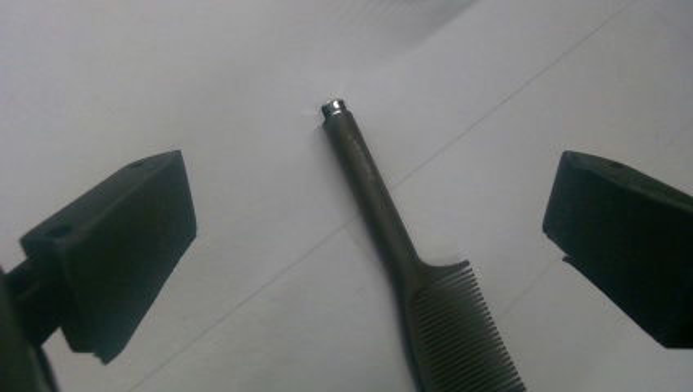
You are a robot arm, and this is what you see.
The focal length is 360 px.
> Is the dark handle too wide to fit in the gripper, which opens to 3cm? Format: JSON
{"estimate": false}
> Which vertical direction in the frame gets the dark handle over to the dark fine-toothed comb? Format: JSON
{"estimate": "down"}
